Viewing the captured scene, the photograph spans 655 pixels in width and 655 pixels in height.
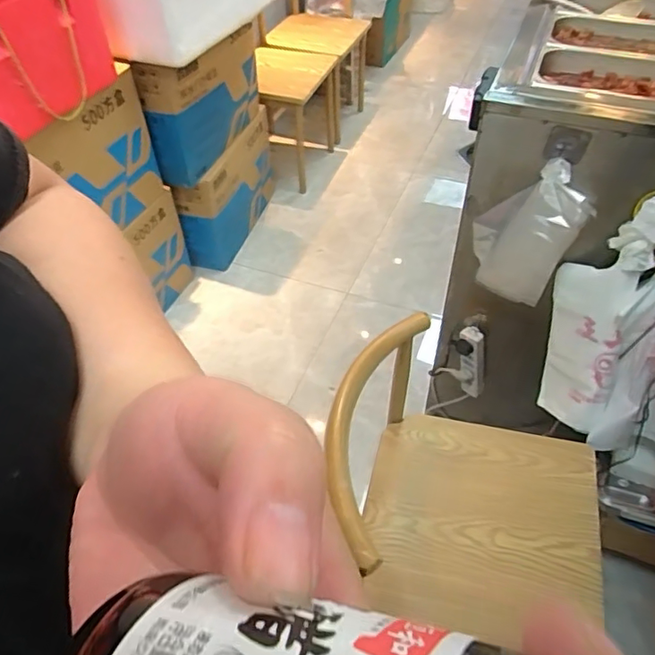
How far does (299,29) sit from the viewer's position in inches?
92.84

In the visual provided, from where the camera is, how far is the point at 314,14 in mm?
2434

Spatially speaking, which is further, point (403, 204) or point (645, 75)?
point (403, 204)

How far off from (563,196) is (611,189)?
0.280ft

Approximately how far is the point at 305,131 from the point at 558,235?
73.27 inches

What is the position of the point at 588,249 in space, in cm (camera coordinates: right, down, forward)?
(46.1, -13.8, 96.5)

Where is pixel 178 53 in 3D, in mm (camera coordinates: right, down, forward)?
(-355, -654, 1303)

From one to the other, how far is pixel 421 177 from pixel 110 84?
139.5 centimetres

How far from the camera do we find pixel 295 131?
98.62 inches

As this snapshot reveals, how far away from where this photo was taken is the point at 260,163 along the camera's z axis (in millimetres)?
2005

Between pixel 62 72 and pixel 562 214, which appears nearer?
pixel 562 214

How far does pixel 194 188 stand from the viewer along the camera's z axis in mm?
1678

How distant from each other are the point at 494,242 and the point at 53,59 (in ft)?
3.147

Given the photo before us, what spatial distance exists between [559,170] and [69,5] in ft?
3.328

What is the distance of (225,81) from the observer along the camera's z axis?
1.607m

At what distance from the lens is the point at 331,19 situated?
2.425 metres

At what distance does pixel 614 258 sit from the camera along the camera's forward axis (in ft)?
3.084

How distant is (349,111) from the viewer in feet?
8.861

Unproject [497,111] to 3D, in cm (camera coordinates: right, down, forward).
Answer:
(27.5, -34.8, 88.0)

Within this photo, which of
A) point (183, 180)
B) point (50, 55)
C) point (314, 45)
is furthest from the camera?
point (314, 45)

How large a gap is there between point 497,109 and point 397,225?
131.4 centimetres

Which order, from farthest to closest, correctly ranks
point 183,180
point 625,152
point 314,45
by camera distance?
point 314,45
point 183,180
point 625,152

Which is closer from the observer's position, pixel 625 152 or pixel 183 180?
pixel 625 152
